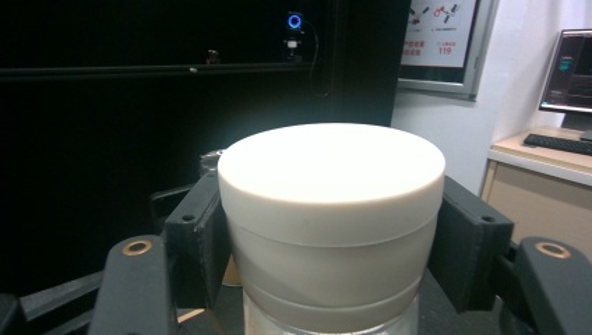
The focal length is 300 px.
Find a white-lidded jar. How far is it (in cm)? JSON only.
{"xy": [333, 203], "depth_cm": 5.5}
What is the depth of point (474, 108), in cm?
126.1
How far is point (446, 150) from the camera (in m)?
1.394
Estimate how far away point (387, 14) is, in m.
1.277
